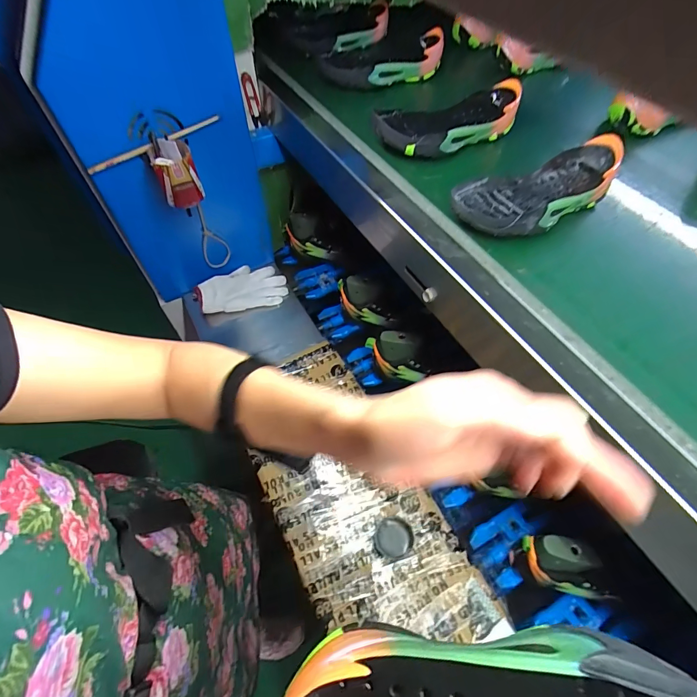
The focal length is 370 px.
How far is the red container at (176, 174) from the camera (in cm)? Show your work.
Edge pixels: (163, 137), (188, 209)
Real span ≈ 13.0 cm
Span in pixels = √((188 − 163)² + (209 − 137)²) = 76 px
Depth = focal length × real span / span in pixels = 370 × 13.0 / 76 = 63.3 cm
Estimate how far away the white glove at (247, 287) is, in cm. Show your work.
Edge pixels: (195, 297), (286, 281)
Real span ≈ 21.4 cm
Span in pixels = √((286 − 195)² + (297 − 281)²) = 92 px
Depth = focal length × real span / span in pixels = 370 × 21.4 / 92 = 86.1 cm
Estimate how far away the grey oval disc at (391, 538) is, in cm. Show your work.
Edge pixels: (393, 516), (393, 561)
Real span ≈ 7.1 cm
Span in pixels = 561 − 516 = 45 px
Depth = focal length × real span / span in pixels = 370 × 7.1 / 45 = 58.4 cm
